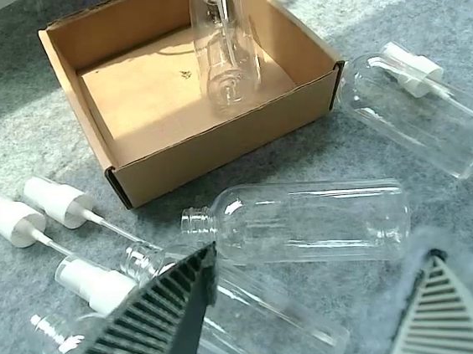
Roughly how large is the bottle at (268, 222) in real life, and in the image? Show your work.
Physical size ~ 13.1 cm
Opposite edges: (181, 225), (409, 218)
Size in the image = sqrt((409 - 181)**2 + (225 - 218)**2) = 228 px
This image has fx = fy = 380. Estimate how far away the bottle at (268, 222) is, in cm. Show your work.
Depth = focal length * physical size / size in the image = 380 * 13.1 / 228 = 21.8 cm
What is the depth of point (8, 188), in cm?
25.4
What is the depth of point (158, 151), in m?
0.20
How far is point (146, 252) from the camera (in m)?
0.22
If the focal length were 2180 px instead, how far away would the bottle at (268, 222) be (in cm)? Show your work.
Depth = focal length * physical size / size in the image = 2180 * 13.1 / 228 = 125.3 cm
